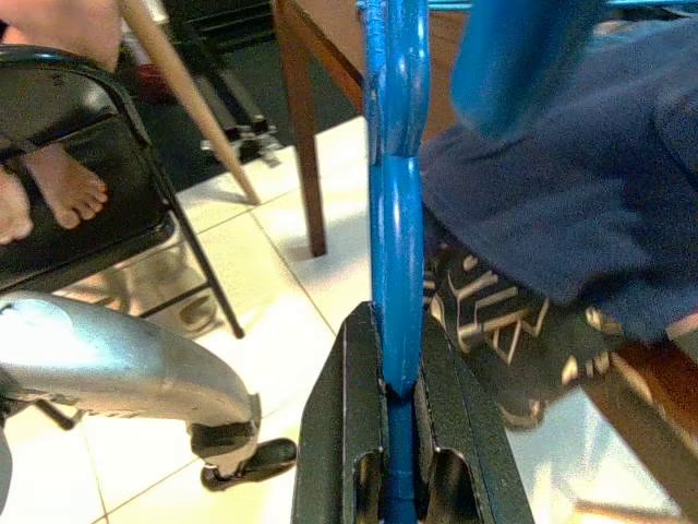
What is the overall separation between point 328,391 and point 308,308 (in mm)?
1069

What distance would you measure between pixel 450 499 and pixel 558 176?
0.233 m

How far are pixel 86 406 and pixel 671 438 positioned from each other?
392 mm

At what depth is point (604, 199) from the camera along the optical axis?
0.239 m

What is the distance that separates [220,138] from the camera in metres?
1.180

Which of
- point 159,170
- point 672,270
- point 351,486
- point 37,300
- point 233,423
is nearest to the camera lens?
point 351,486

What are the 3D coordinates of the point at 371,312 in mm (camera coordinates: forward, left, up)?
(91, -5, -12)

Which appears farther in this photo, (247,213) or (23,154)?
(247,213)

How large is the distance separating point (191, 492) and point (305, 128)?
2.513ft

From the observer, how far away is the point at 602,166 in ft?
0.803

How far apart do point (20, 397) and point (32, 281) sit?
0.502 meters

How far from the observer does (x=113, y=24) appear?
1.956 ft

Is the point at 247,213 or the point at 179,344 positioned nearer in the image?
the point at 179,344

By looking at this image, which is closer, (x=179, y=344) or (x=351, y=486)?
(x=351, y=486)

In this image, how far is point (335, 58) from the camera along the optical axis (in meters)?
0.483

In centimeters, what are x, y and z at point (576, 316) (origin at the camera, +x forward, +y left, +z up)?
(23.5, -12.2, -3.2)

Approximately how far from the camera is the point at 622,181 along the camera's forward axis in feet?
0.779

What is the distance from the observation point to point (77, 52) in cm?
58.3

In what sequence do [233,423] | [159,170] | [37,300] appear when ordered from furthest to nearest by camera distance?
[159,170], [233,423], [37,300]

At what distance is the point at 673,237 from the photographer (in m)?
0.215

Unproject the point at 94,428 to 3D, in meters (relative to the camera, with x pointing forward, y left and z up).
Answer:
(0.979, 0.568, -0.384)

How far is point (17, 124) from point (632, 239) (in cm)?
71.9

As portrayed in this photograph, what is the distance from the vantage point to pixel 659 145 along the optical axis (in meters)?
0.229
